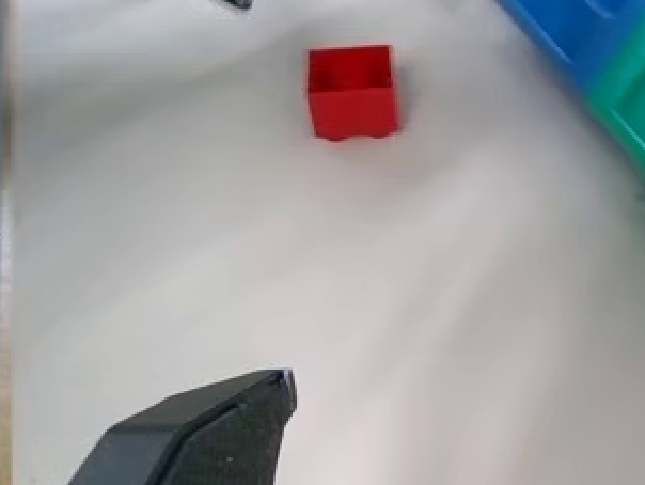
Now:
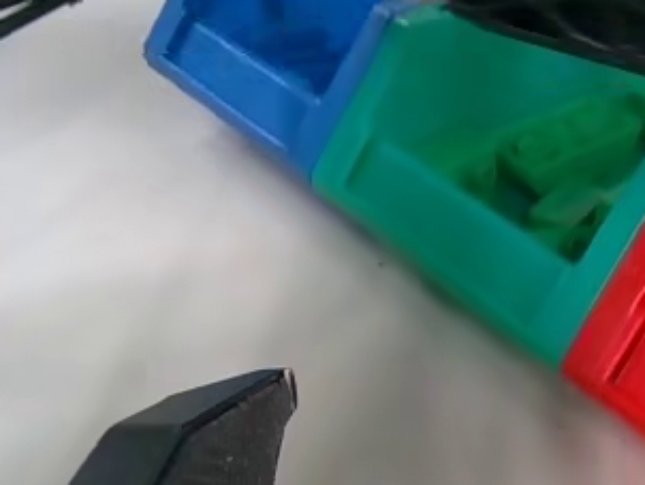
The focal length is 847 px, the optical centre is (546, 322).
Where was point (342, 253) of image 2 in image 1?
[604, 178]
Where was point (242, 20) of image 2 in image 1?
out of view
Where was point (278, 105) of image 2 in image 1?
[570, 16]
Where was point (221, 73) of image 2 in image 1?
out of view
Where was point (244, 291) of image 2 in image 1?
[500, 200]
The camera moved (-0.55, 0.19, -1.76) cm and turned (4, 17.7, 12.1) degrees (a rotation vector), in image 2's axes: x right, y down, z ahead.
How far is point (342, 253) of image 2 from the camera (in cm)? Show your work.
Match in image 1: (604, 178)
Lens distortion: small
With the camera's turn undone = (604, 178) rotated by (-4, -17.7, -12.1) degrees = (314, 254)
Shift in x = 314 − 342 = -28 px
Pixels from centre = 314 − 546 = -232 px
Depth = (focal length × move right − pixels from centre × move ahead) / shift = (847 × (-0.55) − (-232) × (-1.76)) / (-28) = (-465.85 − 408.32) / (-28) = -874.17 / (-28) = 31.2 cm
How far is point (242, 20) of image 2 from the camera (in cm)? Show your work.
Match in image 1: out of view, so can't triangulate
Depth by eye ≈ 35.5 cm
